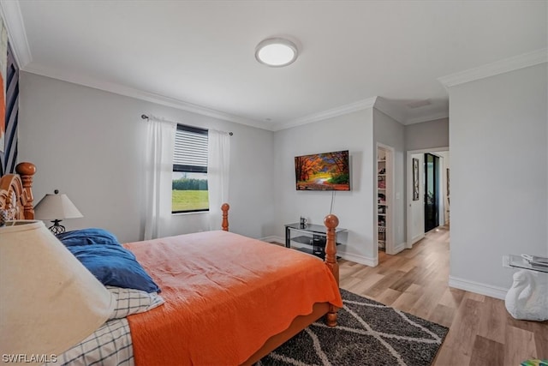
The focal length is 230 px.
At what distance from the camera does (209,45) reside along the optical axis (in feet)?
7.38

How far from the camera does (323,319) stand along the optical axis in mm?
2217

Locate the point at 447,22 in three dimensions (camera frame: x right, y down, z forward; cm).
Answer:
(145, -133, 194)

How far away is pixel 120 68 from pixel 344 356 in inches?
142

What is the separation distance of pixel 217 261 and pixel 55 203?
1.64 metres

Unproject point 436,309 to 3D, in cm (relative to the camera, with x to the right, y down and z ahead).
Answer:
(170, 132, 244)

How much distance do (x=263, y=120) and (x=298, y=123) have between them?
729 millimetres

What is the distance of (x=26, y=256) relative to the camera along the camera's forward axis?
1.54 ft

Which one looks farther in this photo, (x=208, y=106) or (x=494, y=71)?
(x=208, y=106)

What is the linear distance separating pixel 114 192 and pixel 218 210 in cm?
158

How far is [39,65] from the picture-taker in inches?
102

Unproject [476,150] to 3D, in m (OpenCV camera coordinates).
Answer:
(2.41, -0.39, 2.77)

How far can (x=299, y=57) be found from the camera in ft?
8.09

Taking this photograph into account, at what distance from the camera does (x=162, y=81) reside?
3.02m

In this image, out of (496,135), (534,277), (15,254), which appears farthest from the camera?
(496,135)

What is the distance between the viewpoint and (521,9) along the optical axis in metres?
1.81

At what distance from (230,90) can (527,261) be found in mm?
3575

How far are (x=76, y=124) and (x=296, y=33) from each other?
2.82 meters

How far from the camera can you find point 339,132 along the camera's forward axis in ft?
13.4

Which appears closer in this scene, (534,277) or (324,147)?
(534,277)

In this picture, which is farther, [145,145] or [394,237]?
[394,237]

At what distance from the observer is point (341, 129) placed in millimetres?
4070

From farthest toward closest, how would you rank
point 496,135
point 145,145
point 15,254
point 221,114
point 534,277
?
point 221,114, point 145,145, point 496,135, point 534,277, point 15,254
